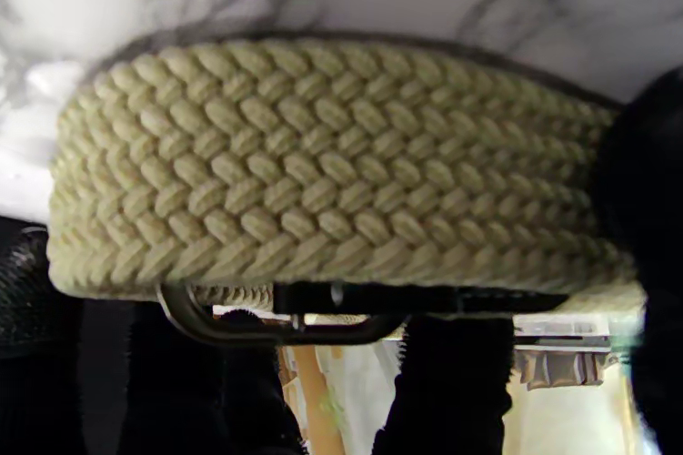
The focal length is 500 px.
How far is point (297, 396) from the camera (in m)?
1.068
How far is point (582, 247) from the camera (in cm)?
7.2
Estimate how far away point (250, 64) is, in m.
0.064
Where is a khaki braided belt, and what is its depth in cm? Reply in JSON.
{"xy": [276, 161], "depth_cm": 6.3}
